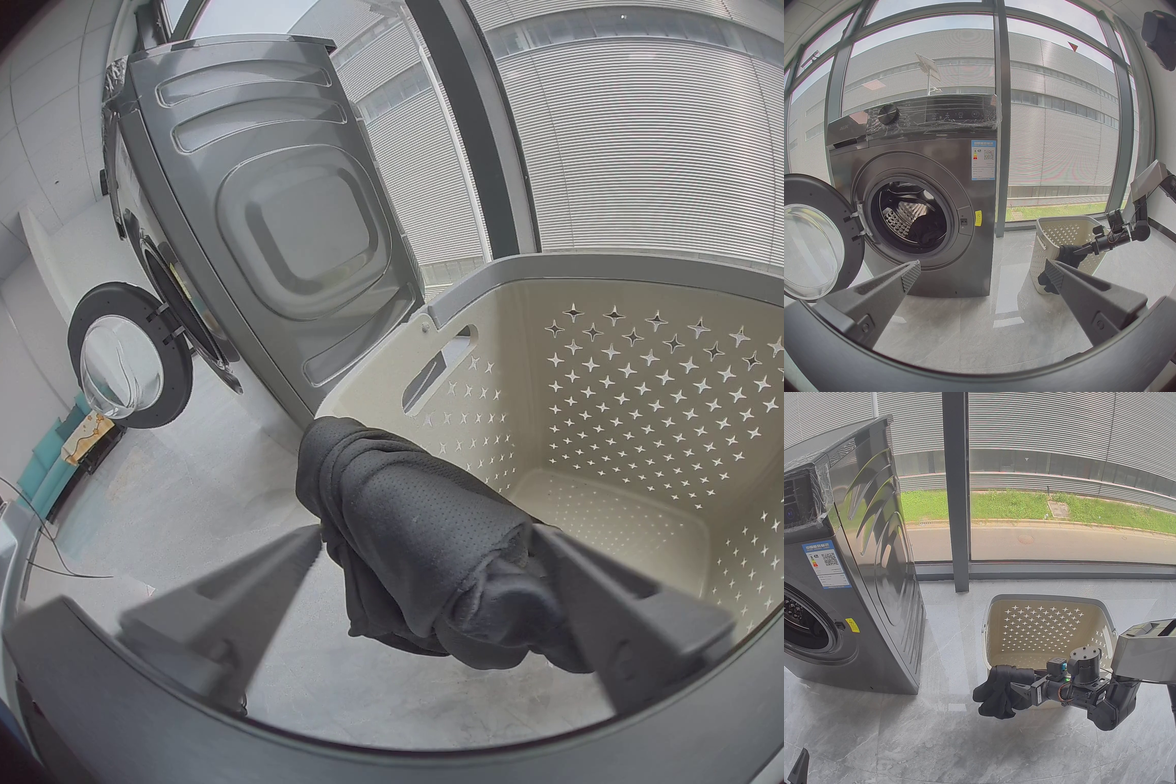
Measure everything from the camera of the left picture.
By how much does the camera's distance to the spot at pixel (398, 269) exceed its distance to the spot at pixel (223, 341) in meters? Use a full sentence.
The spot at pixel (398, 269) sits deeper in the scene than the spot at pixel (223, 341), by 0.157 meters.
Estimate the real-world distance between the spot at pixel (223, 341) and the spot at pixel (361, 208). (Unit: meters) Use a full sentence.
A string stretched from the spot at pixel (223, 341) to the spot at pixel (361, 208) would measure 0.312 meters.
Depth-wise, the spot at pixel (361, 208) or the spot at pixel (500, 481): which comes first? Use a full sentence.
Comparing the spot at pixel (361, 208) with the spot at pixel (500, 481), the nearer to the camera is the spot at pixel (500, 481).
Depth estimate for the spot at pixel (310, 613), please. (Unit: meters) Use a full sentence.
Seen from the camera, the spot at pixel (310, 613) lies at a depth of 0.374 meters.
